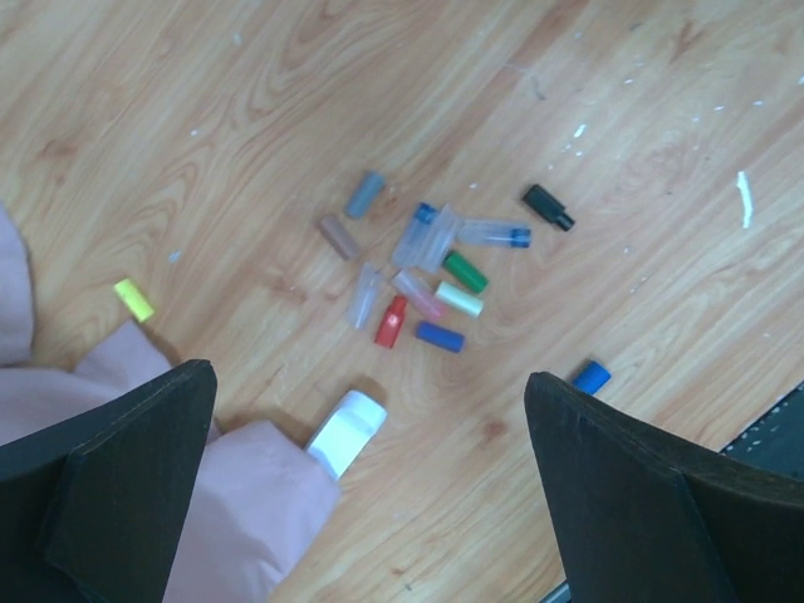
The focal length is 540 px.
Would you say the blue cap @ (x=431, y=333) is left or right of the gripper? Right
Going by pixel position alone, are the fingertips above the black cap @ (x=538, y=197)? No
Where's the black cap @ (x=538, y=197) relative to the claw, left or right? Right
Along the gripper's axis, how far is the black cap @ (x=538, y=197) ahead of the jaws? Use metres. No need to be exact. 0.18 m
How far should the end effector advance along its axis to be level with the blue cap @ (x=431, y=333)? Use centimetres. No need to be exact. 13 cm
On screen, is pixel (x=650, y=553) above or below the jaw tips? Below
